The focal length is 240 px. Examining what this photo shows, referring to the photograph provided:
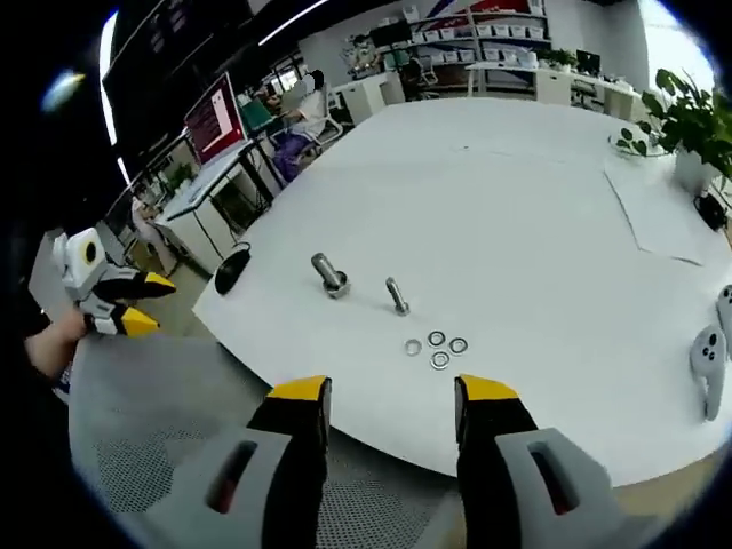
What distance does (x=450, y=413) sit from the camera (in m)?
0.20

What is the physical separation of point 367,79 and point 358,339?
153.07 inches

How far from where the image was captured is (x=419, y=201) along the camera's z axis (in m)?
0.41

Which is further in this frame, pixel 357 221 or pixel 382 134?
pixel 382 134

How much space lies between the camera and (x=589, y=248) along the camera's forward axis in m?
0.24

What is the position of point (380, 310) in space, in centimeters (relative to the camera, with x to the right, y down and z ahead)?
(-0.3, 4.6, 29.4)

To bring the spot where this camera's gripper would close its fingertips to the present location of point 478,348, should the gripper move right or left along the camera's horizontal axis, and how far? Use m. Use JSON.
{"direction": "right", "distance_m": 0.088}

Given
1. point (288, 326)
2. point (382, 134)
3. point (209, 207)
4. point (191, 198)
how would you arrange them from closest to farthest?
1. point (288, 326)
2. point (191, 198)
3. point (382, 134)
4. point (209, 207)

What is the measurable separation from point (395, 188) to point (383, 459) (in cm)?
44.4

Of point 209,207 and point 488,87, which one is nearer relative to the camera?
point 209,207

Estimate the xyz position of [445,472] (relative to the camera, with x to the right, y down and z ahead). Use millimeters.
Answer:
(57, 181, 158)

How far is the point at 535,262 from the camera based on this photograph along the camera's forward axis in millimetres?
264

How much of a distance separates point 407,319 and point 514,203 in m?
0.26

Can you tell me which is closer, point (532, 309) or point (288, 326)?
point (532, 309)

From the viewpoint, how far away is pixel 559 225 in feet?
0.93

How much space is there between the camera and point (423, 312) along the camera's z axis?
0.897 ft

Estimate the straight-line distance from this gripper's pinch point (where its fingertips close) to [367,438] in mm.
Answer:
134

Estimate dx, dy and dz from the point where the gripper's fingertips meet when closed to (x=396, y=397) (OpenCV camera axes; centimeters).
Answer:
(0.3, 7.0, 9.4)

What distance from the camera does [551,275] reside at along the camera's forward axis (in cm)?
24.5

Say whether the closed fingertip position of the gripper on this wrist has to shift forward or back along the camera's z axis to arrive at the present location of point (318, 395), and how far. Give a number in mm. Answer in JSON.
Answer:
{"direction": "back", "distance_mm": 41}

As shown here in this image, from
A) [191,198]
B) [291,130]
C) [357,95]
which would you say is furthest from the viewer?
[357,95]

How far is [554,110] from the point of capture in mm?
574

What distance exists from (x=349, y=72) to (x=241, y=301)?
5292 mm

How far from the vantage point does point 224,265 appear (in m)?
0.44

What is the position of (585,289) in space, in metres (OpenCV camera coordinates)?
(0.245, 0.020, 0.216)

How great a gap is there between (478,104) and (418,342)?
92.2 centimetres

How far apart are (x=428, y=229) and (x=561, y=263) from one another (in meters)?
0.20
